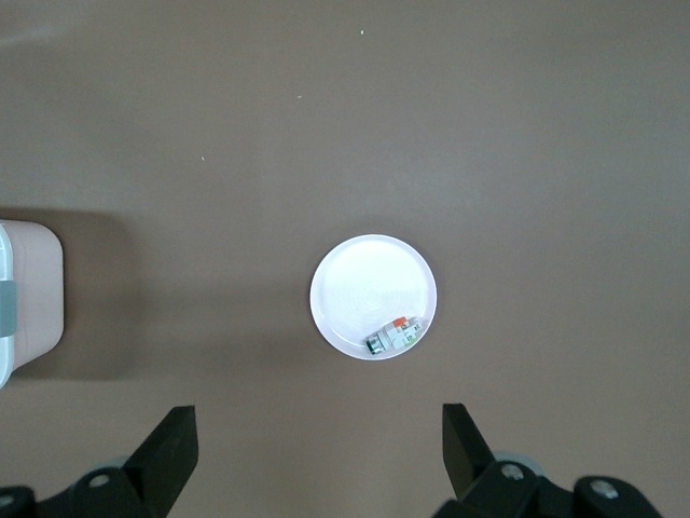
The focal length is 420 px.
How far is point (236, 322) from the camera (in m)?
0.63
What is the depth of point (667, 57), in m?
0.60
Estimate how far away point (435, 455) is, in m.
0.64
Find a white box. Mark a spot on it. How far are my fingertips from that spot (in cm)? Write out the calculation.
Where the fingertips would meet: at (319, 412), depth ≈ 16.4 cm
White box: at (28, 303), depth ≈ 52.9 cm
Ahead = object depth − fingertip depth = 52.9 − 16.4 = 36.5 cm
Right of the fingertips ≈ -39.7 cm
Down from the fingertips ≈ -0.5 cm
Total distance = √(ahead² + right² + down²) = √(36.5² + (-39.7)² + (-0.5)²) = 53.9 cm
